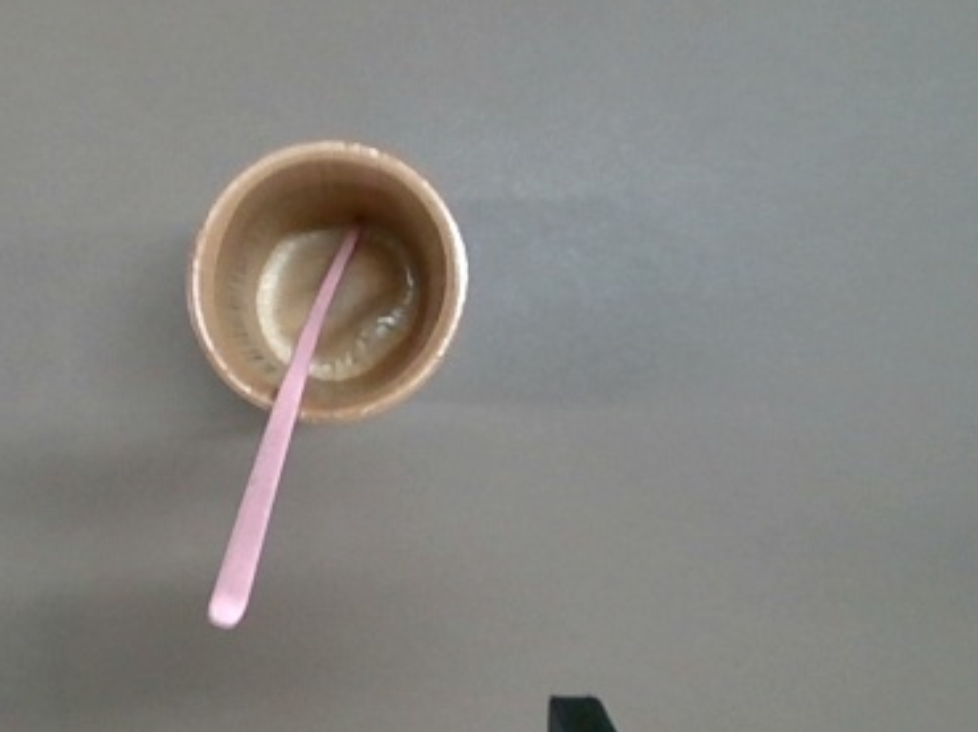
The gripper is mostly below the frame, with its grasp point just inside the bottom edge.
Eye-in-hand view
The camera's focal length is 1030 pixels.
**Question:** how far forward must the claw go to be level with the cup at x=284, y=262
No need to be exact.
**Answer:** 25 cm

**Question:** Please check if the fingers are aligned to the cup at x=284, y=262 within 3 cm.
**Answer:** nope

